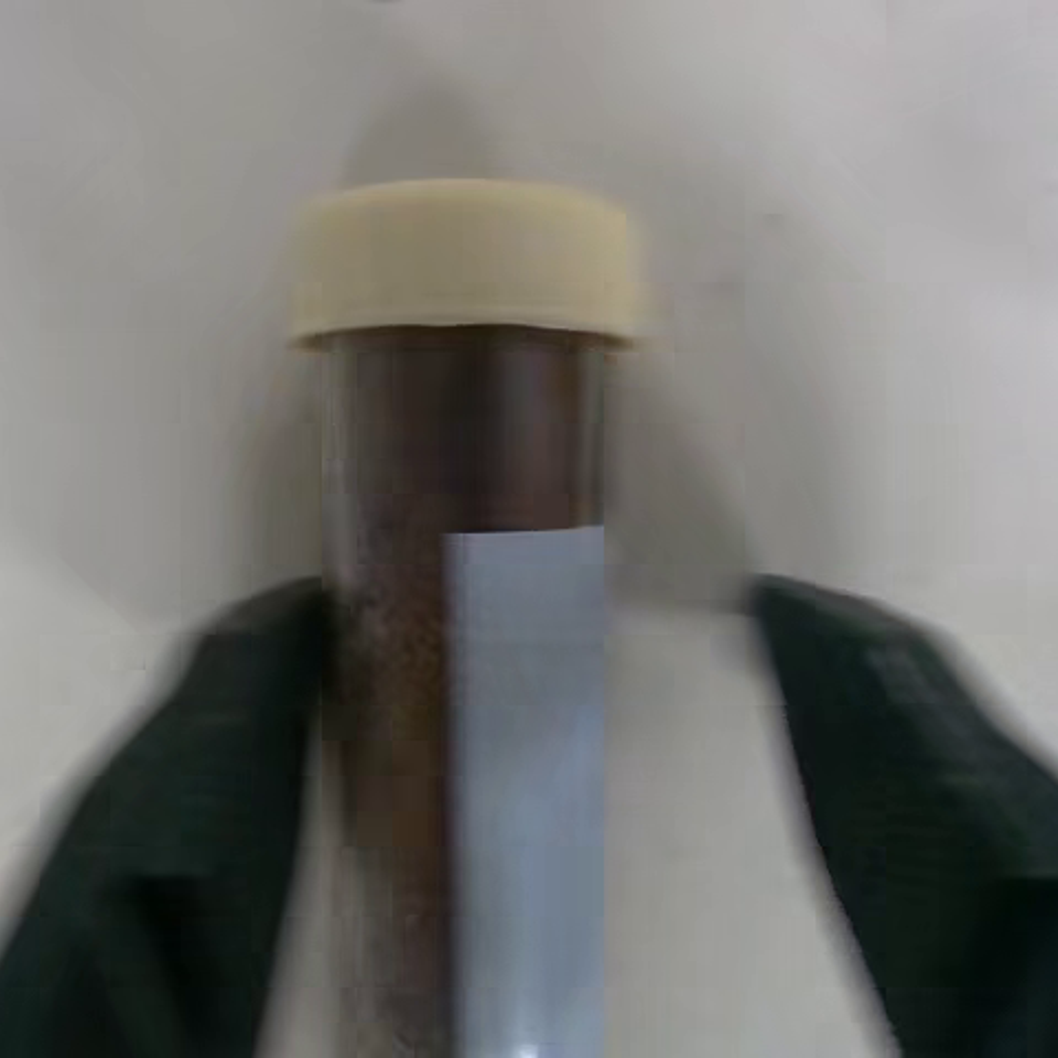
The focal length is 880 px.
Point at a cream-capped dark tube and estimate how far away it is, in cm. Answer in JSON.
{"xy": [466, 307], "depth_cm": 7.7}
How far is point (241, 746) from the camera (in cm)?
7.1
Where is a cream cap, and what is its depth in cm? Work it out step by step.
Pixel: (422, 252)
Edge pixels: (466, 181), (467, 322)
Apparent span = sqrt((467 - 466)**2 + (322 - 181)**2) = 141 px
Real span ~ 1.3 cm
Depth = focal length * real span / apparent span = 880 * 1.3 / 141 = 8.1 cm
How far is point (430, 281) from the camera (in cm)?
7.6
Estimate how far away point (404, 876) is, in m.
0.087
